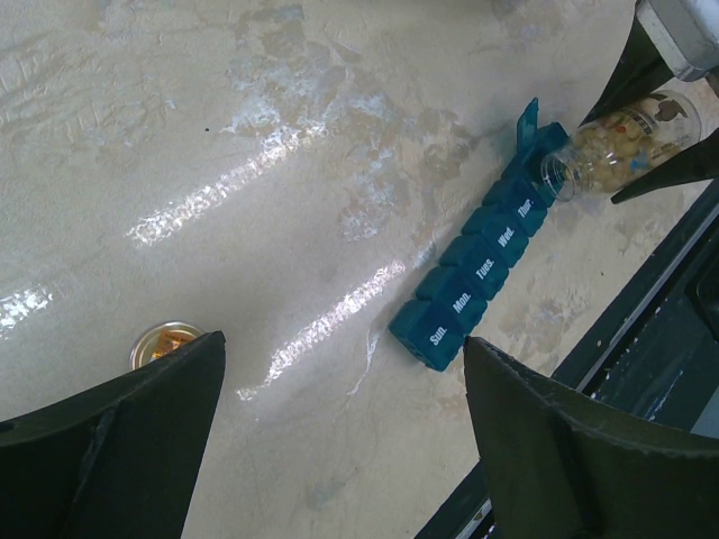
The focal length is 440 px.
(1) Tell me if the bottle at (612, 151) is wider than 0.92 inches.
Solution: yes
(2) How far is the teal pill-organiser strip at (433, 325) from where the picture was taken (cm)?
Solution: 26.3 centimetres
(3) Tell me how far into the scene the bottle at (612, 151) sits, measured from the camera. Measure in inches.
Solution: 11.0 inches
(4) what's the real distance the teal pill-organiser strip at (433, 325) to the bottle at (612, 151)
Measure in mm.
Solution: 163 millimetres
